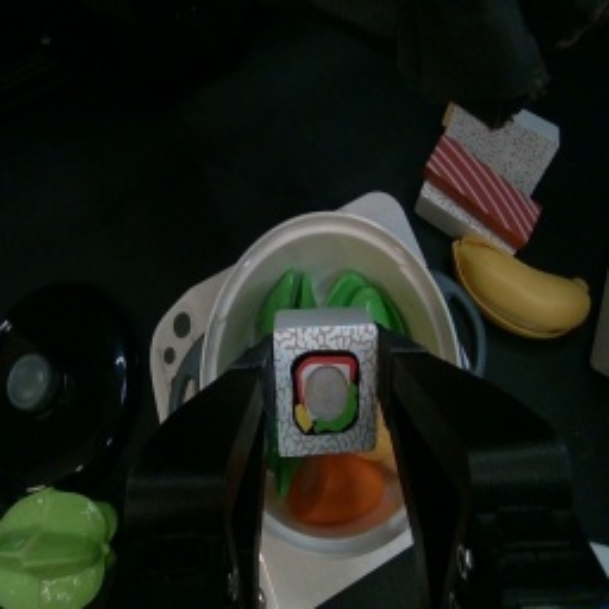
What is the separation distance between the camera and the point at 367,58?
367 mm
